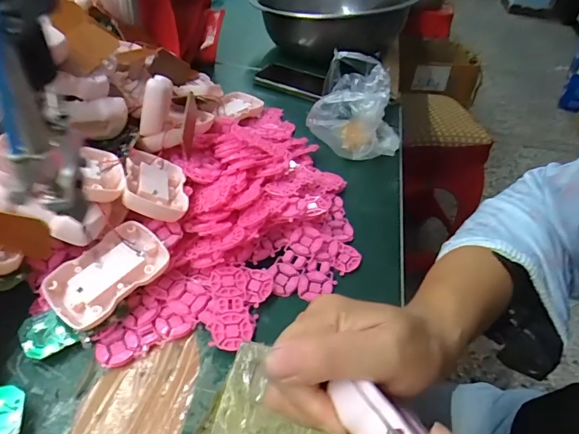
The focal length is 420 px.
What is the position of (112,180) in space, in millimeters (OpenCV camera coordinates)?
(-147, -30, 351)

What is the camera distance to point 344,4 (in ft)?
2.848

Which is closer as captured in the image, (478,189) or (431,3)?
(478,189)

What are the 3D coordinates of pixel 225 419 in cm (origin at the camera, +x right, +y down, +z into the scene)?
(-4.0, 12.8, 26.8)

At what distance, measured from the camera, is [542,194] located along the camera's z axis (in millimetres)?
328

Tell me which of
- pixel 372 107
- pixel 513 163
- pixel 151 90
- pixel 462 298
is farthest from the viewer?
pixel 513 163

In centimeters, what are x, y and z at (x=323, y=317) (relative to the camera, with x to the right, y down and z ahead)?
(1.7, 4.9, 20.7)

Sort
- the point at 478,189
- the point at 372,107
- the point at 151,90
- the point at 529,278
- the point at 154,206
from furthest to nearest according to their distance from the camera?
the point at 478,189, the point at 372,107, the point at 151,90, the point at 154,206, the point at 529,278

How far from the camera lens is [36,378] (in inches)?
12.01

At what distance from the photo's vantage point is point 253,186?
0.414m

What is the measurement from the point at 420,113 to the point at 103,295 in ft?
3.194

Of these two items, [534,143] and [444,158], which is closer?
[444,158]

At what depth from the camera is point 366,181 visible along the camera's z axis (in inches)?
20.51

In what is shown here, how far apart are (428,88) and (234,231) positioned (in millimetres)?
1660

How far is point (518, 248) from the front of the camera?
0.981 feet

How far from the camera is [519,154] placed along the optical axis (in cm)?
215.6

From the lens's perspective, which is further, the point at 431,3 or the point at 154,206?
the point at 431,3

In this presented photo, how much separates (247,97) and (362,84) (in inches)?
6.41

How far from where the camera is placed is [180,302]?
0.349 metres

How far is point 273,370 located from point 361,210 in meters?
0.301

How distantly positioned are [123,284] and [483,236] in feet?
0.907

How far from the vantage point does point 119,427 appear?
0.284 m

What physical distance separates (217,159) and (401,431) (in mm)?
343
